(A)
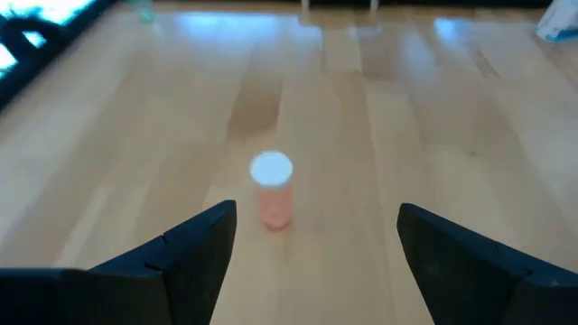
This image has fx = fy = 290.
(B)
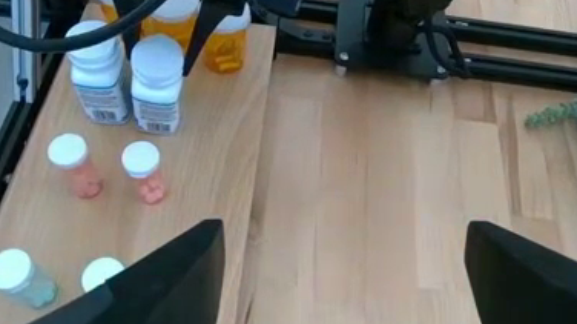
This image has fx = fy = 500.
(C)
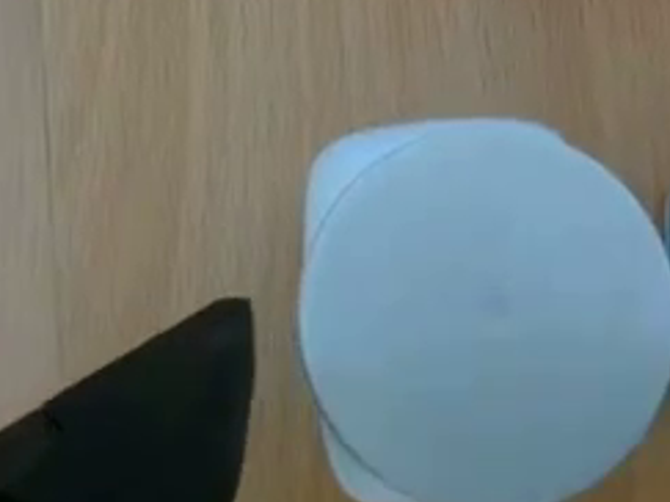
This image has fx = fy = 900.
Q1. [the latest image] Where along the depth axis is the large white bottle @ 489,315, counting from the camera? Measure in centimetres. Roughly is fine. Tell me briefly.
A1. Estimated at 9 cm.

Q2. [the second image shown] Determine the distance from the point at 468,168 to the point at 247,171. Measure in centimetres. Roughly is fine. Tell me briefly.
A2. Roughly 23 cm in a straight line.

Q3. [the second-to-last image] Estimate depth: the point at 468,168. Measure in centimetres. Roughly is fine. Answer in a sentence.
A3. The camera is 50 cm from the point at 468,168.

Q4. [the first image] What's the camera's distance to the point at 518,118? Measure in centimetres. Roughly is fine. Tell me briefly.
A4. 30 cm from the camera.

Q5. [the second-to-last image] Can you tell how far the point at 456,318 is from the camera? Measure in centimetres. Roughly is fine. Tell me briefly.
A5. About 43 cm from the camera.

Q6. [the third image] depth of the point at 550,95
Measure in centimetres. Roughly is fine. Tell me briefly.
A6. 17 cm, roughly.

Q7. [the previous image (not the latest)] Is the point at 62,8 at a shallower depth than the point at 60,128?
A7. no

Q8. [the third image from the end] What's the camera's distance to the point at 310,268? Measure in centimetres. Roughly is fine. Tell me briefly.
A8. Roughly 20 cm from the viewpoint.

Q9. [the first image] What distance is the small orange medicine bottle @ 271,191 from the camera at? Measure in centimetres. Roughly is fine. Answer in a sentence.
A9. It's roughly 18 cm from the lens.

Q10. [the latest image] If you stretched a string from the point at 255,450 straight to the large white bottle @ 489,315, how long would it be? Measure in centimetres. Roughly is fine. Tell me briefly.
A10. 9 cm or so.

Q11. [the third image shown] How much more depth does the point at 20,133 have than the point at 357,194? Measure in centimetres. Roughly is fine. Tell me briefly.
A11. 13 cm behind.

